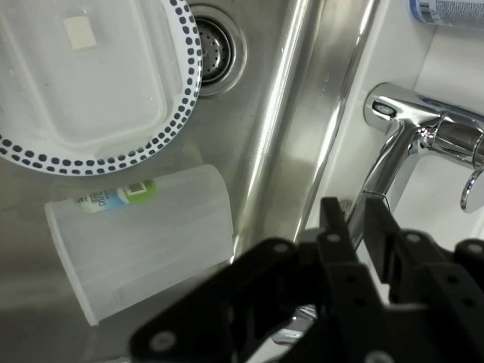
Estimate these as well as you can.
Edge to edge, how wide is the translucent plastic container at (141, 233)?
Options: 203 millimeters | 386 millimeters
203 millimeters
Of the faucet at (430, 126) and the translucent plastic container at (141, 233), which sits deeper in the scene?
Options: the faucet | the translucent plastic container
the translucent plastic container
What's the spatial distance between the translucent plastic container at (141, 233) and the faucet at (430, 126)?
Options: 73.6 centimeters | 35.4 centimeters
35.4 centimeters
